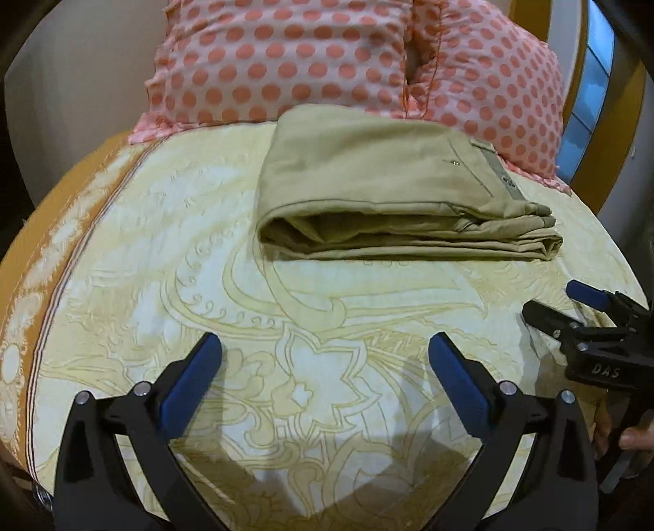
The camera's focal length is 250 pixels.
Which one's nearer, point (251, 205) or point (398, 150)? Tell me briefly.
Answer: Point (251, 205) is in front.
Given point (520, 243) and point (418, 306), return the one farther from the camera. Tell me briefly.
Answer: Point (520, 243), by depth.
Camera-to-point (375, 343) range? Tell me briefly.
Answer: Point (375, 343) sits about 12.3 centimetres away.
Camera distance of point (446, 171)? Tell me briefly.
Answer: About 22.2 centimetres from the camera.
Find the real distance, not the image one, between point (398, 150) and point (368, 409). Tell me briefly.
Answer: 24.3 centimetres or so.
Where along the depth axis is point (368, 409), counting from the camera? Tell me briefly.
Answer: The camera is 10.0 centimetres from point (368, 409).
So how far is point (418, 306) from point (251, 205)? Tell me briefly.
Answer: Best guess: 14.0 centimetres.
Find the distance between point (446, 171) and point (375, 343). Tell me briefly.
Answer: That's roughly 19.5 centimetres.
